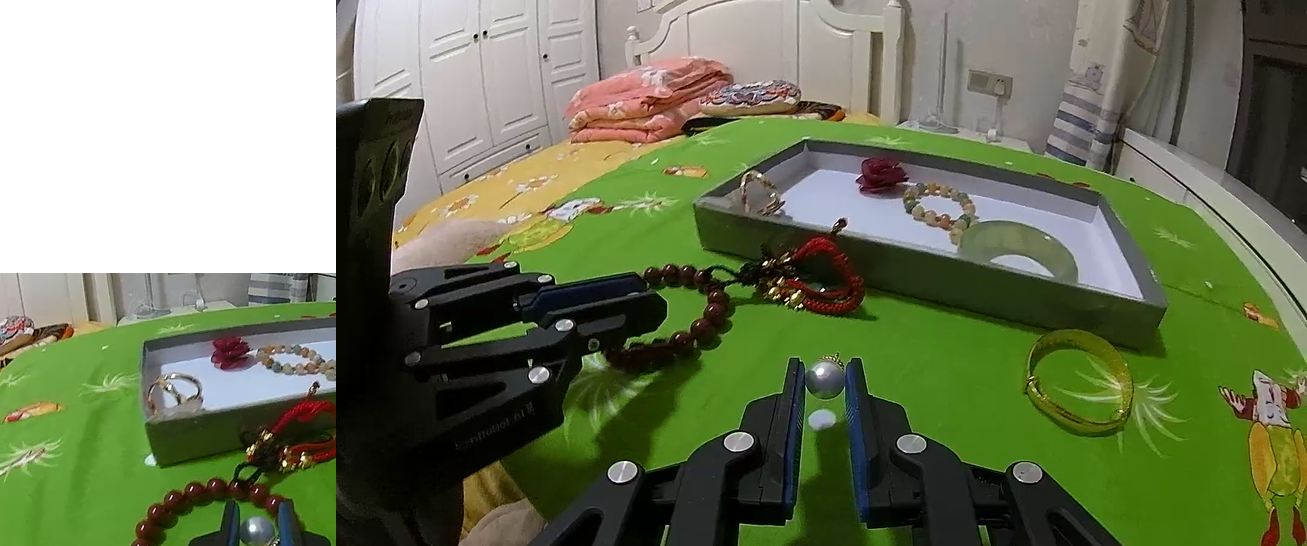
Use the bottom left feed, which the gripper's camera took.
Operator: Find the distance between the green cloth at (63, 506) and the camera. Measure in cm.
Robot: 18.6cm.
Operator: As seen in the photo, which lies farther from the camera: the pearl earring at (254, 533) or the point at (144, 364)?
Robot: The point at (144, 364).
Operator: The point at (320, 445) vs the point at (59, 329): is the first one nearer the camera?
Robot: Yes.
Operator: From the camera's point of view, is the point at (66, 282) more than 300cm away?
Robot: No.
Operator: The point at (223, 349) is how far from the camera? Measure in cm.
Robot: 31.1cm.
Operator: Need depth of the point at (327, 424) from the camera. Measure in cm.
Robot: 19.7cm.
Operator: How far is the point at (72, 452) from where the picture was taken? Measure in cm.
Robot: 23.6cm.
